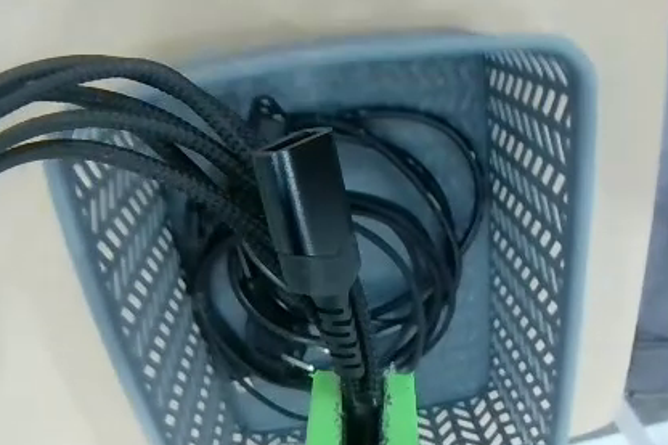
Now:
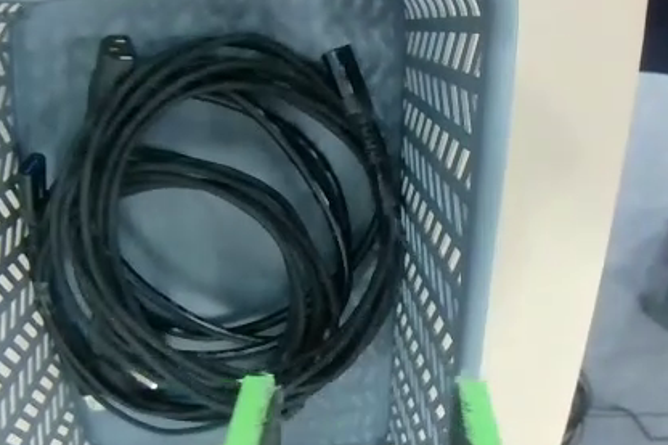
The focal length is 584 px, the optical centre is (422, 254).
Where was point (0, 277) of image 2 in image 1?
[171, 301]
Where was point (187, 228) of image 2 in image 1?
hidden
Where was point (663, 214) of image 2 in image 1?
out of view
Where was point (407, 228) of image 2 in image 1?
[501, 219]
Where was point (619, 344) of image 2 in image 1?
[658, 278]
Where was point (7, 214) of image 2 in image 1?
[166, 248]
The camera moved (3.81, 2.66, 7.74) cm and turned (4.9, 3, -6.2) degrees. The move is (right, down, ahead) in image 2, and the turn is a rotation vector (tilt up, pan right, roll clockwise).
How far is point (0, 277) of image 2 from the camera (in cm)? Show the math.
In image 1: (171, 301)
Lens distortion: too large to triangulate
Depth ≈ 23.2 cm
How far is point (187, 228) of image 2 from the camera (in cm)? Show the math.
In image 1: hidden, so can't triangulate
Depth ≈ 28.5 cm
